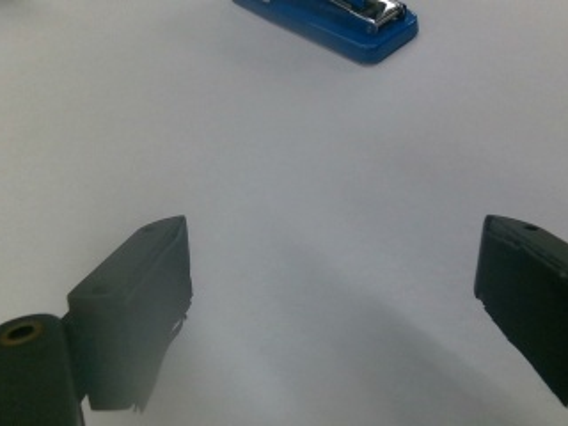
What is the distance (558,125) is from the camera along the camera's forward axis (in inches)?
7.02

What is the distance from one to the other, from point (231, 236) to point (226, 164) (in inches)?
1.66

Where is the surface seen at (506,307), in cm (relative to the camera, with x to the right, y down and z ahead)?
(4.9, 2.1, 8.3)

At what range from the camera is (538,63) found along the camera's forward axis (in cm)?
20.3

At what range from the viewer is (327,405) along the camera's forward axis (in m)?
0.127

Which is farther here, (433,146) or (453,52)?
(453,52)

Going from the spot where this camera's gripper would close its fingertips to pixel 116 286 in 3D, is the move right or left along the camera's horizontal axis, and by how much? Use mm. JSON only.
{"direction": "left", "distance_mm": 42}

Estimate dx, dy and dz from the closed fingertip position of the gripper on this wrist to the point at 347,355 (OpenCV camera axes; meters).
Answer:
(0.009, 0.044, 0.023)

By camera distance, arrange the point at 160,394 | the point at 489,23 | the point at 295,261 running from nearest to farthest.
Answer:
the point at 160,394 < the point at 295,261 < the point at 489,23

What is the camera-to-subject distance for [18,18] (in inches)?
11.85

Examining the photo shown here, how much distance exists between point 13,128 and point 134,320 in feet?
0.714

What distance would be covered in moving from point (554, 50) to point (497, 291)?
19.3 cm

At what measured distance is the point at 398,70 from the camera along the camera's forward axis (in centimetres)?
21.4

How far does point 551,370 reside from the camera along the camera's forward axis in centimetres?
7.1

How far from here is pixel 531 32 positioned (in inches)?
8.58

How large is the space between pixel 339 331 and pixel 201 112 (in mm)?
141

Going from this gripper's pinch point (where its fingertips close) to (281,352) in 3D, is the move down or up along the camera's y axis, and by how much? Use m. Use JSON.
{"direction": "down", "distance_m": 0.044}

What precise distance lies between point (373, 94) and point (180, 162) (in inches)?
4.24

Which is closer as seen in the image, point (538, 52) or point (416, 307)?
point (416, 307)

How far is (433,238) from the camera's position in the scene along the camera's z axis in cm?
15.5

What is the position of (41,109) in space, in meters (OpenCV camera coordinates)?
(-0.145, -0.062, 0.236)

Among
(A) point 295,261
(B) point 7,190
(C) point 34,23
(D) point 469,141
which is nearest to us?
(A) point 295,261

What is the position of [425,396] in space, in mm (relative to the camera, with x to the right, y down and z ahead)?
(46, 60, 124)

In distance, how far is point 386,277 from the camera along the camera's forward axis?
0.149 m

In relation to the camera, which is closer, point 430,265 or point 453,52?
point 430,265

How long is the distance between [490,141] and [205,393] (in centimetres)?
16.4

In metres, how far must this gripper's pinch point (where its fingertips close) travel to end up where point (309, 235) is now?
0.052
